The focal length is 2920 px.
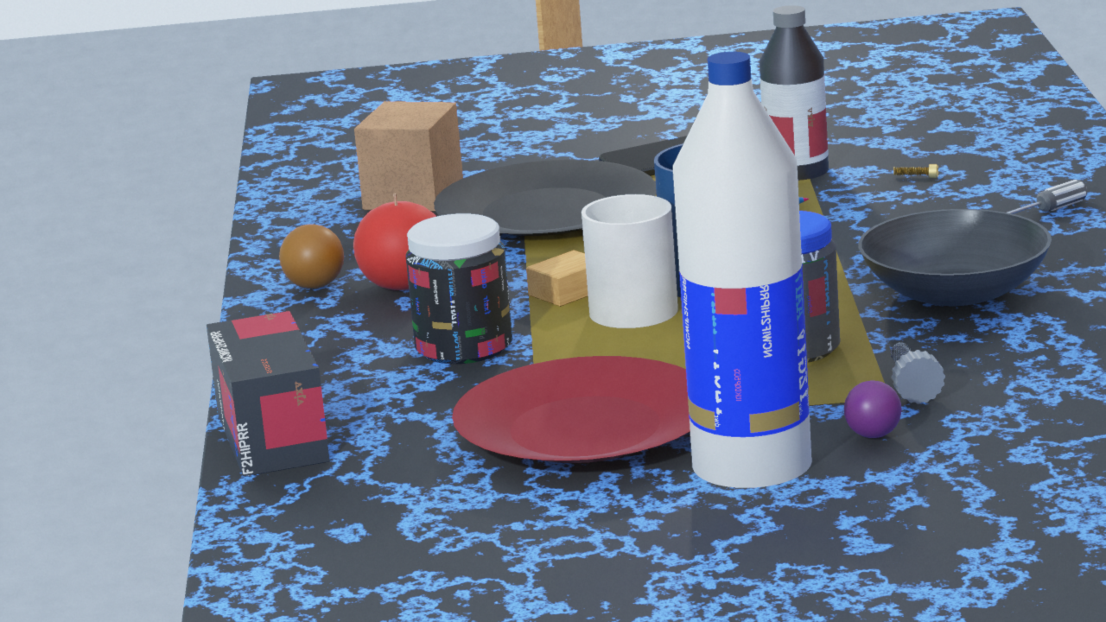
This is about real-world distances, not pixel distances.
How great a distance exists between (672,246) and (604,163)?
0.367 meters

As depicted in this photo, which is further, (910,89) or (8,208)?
(8,208)

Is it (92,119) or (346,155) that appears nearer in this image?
(346,155)

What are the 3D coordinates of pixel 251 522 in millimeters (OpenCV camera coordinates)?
(-220, 154, 2122)

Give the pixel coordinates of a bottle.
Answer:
(796, 91)

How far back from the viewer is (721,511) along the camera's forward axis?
2077 millimetres

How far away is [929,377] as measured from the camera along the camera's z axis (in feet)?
7.291

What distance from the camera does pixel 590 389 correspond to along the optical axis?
2287 mm

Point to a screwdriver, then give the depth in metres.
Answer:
(1058,197), 2.602 metres

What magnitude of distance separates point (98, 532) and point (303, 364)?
2.192 m

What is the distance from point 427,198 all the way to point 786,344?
726 mm

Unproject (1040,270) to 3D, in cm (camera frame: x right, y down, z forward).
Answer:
(41.4, -3.4, 247.3)

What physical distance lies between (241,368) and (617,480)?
0.977 ft

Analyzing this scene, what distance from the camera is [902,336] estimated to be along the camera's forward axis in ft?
7.740

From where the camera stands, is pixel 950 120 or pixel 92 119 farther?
pixel 92 119

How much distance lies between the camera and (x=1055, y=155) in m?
2.753

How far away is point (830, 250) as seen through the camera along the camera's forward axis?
230.2 cm

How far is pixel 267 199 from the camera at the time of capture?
2810mm

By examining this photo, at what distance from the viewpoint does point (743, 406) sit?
2.088 m
